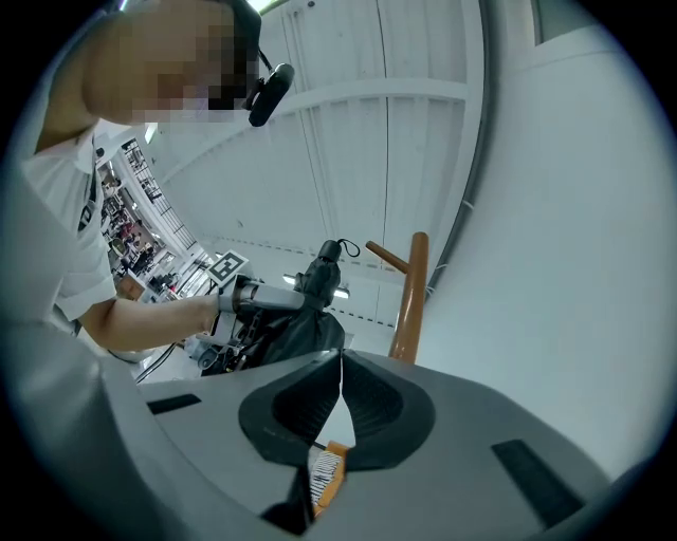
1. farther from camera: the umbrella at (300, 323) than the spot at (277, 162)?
no
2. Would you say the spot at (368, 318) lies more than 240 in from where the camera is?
no
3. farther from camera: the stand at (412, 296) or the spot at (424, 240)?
The spot at (424, 240) is the farther one.
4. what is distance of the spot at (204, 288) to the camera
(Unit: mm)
Roughly 5624 mm from the viewpoint.
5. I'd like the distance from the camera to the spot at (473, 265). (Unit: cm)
Roughly 88.8 cm from the viewpoint.
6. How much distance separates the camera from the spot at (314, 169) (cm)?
Looks like 147.2 cm.
